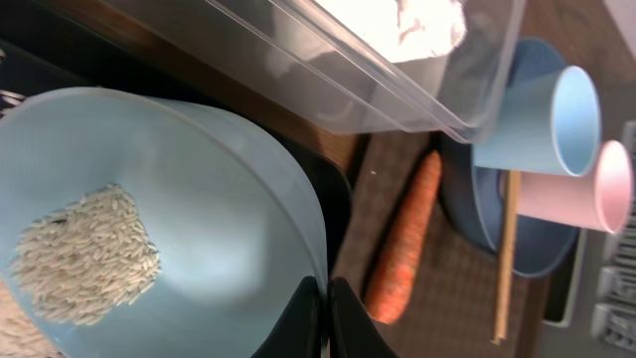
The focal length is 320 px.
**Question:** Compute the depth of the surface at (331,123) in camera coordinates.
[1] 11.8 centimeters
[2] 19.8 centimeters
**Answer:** [2]

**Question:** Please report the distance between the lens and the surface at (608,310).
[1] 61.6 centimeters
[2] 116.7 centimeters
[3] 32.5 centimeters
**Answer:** [3]

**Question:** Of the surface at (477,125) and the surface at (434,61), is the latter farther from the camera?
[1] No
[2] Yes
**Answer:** [2]

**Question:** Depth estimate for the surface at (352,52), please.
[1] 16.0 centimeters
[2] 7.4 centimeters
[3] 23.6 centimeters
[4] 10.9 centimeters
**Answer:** [4]

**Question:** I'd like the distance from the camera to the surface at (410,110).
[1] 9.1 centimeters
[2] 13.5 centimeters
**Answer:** [2]

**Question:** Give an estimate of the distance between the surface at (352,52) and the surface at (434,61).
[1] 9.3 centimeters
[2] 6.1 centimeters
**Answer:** [1]

